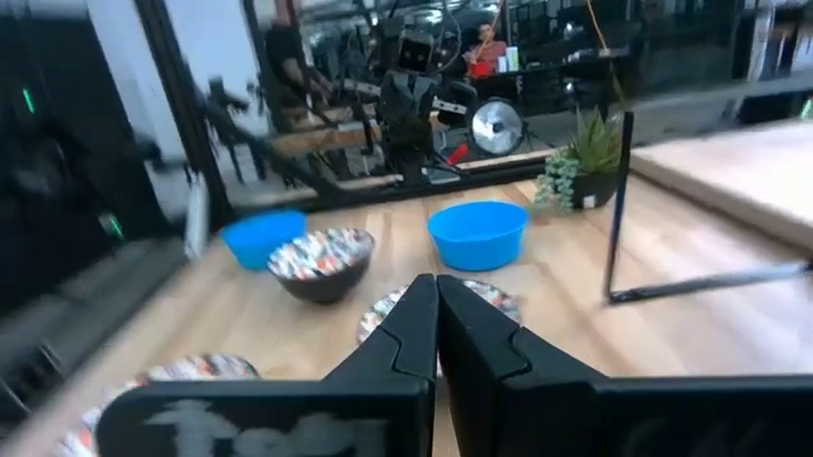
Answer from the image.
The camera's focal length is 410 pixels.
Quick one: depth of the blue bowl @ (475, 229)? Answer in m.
0.53 m
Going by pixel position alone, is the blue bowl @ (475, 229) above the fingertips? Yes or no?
yes
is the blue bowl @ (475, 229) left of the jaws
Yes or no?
no
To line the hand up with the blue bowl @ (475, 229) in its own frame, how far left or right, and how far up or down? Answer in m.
0.08 m right and 0.13 m down
